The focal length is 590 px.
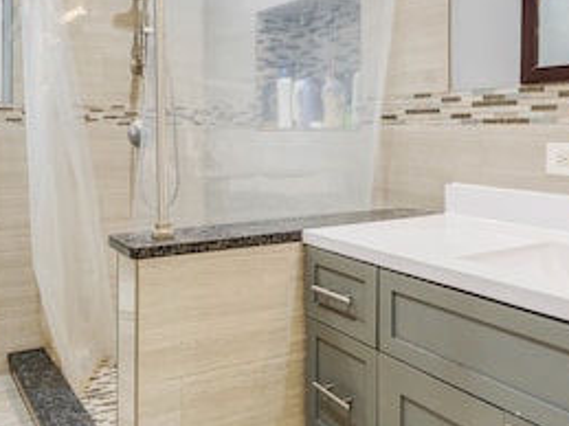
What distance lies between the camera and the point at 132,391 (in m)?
1.38

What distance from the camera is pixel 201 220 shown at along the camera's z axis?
1679 millimetres

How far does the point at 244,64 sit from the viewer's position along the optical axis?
1.81m

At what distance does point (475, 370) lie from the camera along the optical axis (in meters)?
1.19

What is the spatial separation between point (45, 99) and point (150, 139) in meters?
1.00

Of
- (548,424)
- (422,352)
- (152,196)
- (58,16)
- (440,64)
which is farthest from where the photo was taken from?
(58,16)

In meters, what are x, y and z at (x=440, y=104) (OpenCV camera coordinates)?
(0.49, -0.36, 1.95)

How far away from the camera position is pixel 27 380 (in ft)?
8.12

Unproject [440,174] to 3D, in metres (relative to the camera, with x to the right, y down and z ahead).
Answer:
(0.49, -0.13, 1.97)

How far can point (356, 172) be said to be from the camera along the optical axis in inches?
81.5

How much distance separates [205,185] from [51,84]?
1033 millimetres

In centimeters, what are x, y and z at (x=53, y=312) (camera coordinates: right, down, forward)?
(-96, 41, 236)

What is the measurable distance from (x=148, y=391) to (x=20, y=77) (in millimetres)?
1866

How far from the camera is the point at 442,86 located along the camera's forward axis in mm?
1942

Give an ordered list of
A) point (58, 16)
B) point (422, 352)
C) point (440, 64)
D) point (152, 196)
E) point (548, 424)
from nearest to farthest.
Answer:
point (548, 424) → point (422, 352) → point (152, 196) → point (440, 64) → point (58, 16)

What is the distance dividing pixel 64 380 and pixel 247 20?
5.60ft

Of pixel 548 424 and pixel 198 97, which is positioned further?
pixel 198 97

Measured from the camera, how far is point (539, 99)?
5.57 feet

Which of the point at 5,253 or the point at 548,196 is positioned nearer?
the point at 548,196

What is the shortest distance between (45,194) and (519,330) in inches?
72.9

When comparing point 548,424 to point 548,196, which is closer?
point 548,424

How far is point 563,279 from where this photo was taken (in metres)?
1.54

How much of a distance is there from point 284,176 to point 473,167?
576mm
